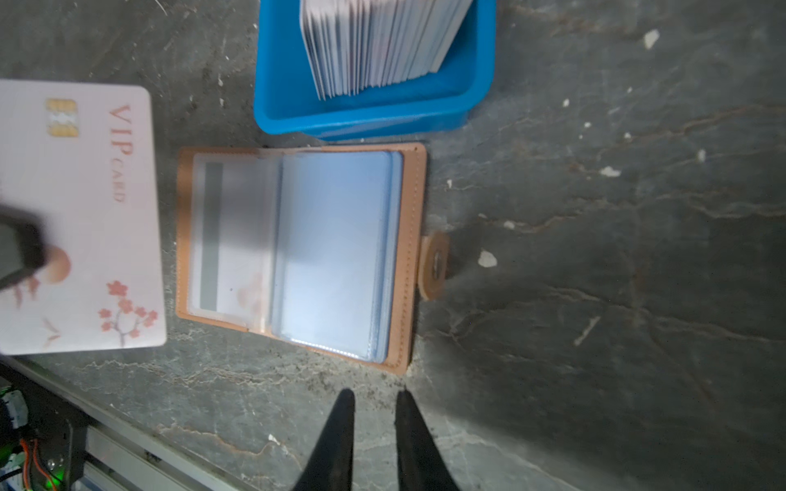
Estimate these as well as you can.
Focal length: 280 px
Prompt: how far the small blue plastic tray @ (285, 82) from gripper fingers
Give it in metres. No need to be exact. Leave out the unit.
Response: 0.13

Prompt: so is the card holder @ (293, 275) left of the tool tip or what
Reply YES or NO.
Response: YES.

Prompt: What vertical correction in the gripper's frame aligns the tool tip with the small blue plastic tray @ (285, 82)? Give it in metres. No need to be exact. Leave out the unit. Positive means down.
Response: -0.09

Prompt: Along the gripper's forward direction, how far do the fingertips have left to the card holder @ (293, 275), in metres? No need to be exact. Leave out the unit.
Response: 0.07

